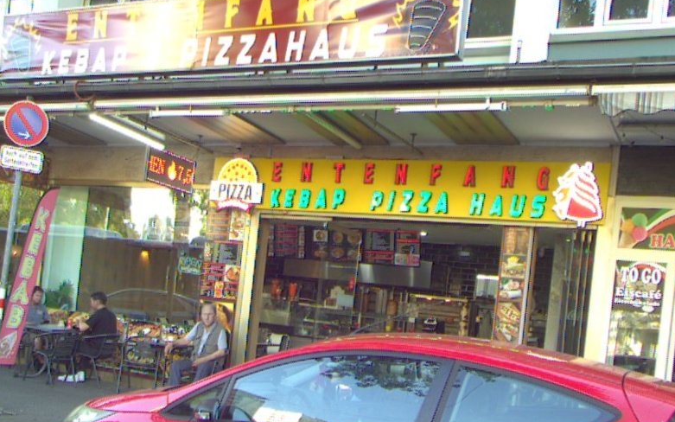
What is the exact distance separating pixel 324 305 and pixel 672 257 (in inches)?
345

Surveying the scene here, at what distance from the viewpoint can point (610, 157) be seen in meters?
9.53

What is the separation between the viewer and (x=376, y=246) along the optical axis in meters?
14.0

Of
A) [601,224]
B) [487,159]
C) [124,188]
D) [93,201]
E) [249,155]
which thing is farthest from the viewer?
[93,201]

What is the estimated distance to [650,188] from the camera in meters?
9.26

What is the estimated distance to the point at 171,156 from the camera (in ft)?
38.8

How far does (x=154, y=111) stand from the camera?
9542 mm

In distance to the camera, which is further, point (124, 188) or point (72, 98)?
point (124, 188)

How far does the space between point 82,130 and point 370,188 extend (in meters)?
4.11

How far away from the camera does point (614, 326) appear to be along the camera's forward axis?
924 centimetres

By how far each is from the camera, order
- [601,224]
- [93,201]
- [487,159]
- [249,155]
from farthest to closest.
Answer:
[93,201] > [249,155] > [487,159] > [601,224]

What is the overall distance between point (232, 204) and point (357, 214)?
1.76 metres

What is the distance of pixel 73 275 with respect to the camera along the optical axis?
12.9m

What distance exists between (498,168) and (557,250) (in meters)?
5.94

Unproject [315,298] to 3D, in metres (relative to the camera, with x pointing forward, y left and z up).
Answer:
(17.29, 0.47, -1.73)

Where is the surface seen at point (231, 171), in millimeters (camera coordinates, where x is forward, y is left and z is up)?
(11345, 1417, 492)

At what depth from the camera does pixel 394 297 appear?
16155 millimetres

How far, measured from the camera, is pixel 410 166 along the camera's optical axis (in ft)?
34.0

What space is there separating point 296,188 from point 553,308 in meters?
4.65

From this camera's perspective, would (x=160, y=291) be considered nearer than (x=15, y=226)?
Yes

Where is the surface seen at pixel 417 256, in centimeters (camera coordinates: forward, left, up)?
(1372, -125, -71)

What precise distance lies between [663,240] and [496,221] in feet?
5.65

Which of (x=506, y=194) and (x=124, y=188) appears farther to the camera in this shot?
(x=124, y=188)
